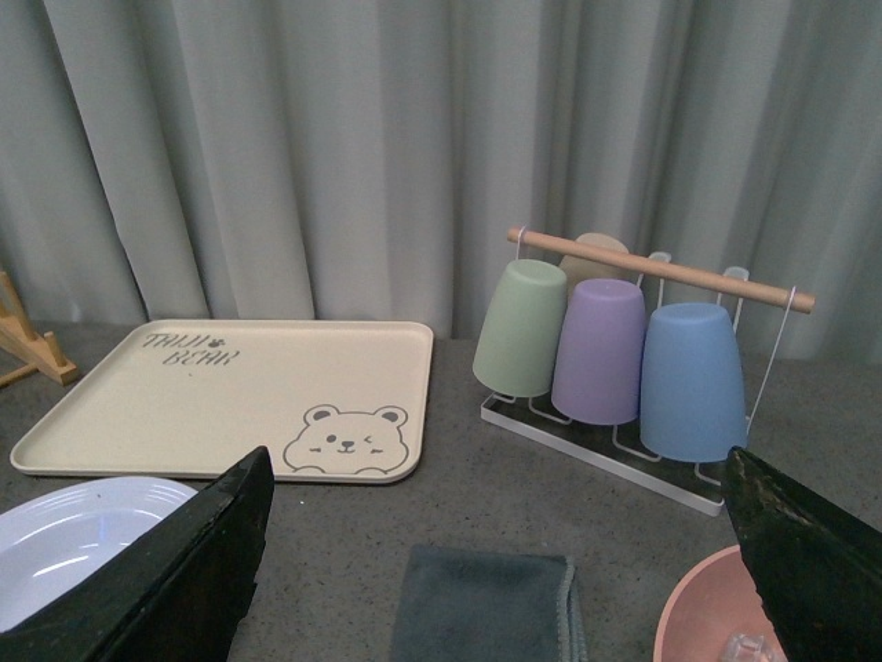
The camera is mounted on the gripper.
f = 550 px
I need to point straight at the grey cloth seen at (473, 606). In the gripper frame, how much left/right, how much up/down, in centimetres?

You'd move 1.3 cm to the right and 26.8 cm down.

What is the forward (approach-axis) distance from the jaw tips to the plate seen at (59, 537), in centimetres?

Approximately 19.9 cm.

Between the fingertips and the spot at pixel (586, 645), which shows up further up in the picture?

In the picture, the fingertips appear further up.

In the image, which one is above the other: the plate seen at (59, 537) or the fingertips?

In the image, the fingertips are above the plate seen at (59, 537).

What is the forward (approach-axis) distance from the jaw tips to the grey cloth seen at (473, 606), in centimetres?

Approximately 15.0 cm.

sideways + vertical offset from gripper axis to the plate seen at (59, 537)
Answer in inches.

The alignment correction needed for the plate seen at (59, 537) in the gripper frame is 11.5 in to the left and 10.3 in down.

